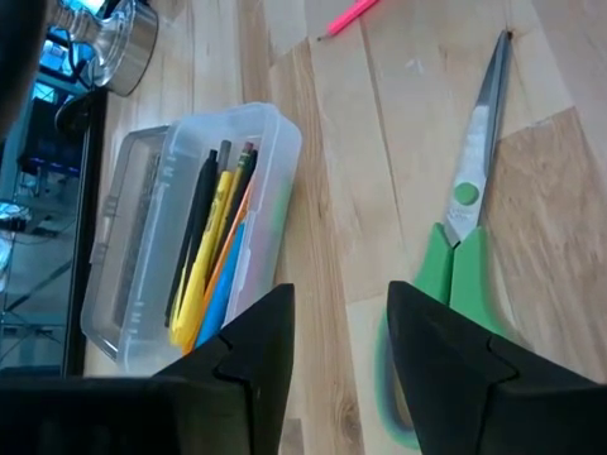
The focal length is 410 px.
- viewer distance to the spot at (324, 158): 0.269m
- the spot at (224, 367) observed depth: 0.062m
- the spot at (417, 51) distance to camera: 0.233m
